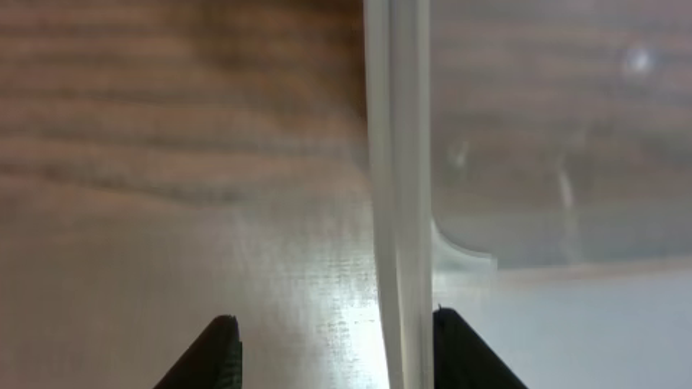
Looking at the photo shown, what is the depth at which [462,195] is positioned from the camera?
170 mm

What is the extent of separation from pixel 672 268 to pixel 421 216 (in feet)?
0.347

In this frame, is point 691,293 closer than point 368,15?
No

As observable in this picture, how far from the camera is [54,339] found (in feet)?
0.595

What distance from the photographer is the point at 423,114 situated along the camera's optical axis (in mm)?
159

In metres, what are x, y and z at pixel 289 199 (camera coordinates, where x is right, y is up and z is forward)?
(-0.020, -0.002, 0.167)

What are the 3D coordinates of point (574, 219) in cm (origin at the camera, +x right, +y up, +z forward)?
(8.6, -0.9, 17.6)

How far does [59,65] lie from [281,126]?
0.239 ft

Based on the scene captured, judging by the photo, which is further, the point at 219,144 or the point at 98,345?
the point at 98,345

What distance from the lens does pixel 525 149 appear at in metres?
0.165

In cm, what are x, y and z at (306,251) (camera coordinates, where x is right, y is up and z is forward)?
(-1.5, -2.1, 17.5)

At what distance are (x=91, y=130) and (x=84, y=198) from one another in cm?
2.5

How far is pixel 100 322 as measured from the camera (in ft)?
0.591

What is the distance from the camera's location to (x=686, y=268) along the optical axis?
7.29 inches

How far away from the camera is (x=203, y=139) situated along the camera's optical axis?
0.159m

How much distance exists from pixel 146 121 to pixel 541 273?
0.155 meters

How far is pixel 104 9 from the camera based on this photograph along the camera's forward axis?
14.3 cm

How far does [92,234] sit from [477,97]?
144 millimetres

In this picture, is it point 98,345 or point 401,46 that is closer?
point 401,46

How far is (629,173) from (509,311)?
70 mm

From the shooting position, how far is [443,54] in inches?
6.02
